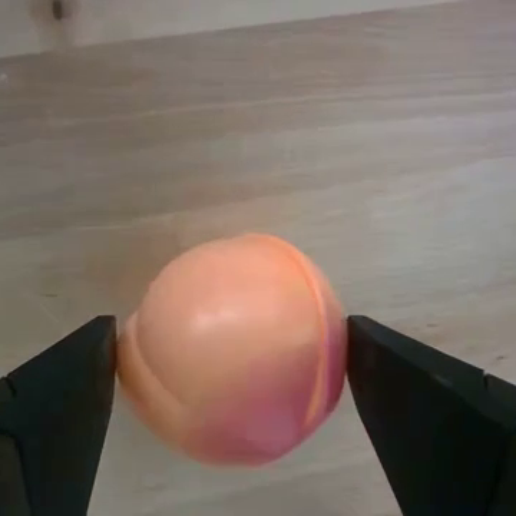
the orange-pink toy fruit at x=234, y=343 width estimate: 5.1cm
